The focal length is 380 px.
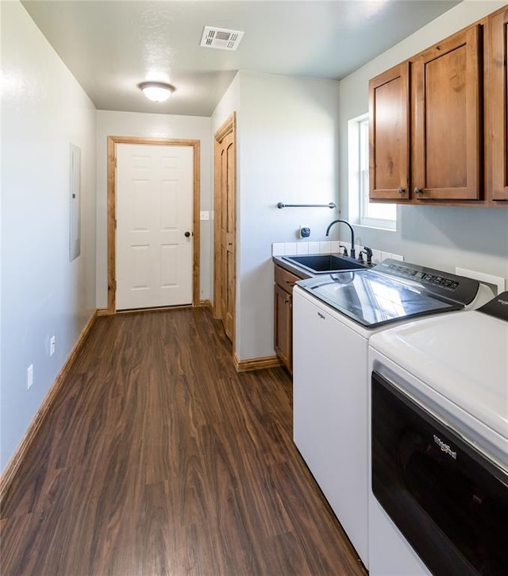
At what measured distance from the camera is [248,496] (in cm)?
177

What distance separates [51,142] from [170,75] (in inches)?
44.6

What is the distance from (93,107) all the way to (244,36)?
8.30ft

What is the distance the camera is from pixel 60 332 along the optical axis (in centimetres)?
290

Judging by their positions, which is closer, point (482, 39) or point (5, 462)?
point (482, 39)

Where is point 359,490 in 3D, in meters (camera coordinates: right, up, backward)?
(0.39, -0.75, -1.40)

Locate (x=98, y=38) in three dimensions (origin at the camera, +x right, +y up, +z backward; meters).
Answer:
(-1.01, 1.61, -2.44)

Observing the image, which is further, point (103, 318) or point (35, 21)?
point (103, 318)

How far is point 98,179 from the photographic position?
4434 millimetres

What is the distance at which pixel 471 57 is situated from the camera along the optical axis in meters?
1.46

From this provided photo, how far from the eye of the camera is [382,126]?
2014mm

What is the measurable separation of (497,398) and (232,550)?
119cm

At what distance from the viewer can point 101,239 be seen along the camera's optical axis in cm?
453

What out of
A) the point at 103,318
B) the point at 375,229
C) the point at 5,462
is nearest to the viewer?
the point at 5,462

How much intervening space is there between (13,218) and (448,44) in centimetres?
219

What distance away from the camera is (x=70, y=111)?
3117 millimetres

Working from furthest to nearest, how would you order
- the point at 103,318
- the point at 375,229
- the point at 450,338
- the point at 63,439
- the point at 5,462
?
the point at 103,318 > the point at 375,229 > the point at 63,439 > the point at 5,462 > the point at 450,338

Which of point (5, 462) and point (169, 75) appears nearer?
point (5, 462)

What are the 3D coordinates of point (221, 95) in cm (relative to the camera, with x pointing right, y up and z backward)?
(-31, 187, -366)

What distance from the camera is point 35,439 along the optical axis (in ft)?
7.17

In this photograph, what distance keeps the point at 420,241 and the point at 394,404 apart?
1.43 m

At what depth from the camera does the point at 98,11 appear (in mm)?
2094

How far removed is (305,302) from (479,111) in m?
1.05
